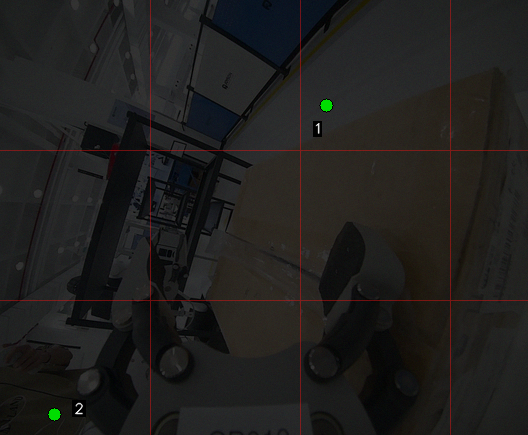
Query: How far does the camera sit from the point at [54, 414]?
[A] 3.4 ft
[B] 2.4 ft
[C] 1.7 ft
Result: [C] 1.7 ft
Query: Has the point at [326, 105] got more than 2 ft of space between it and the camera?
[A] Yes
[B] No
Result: [A] Yes
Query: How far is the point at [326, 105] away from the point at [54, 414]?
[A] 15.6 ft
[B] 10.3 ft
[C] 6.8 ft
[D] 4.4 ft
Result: [C] 6.8 ft
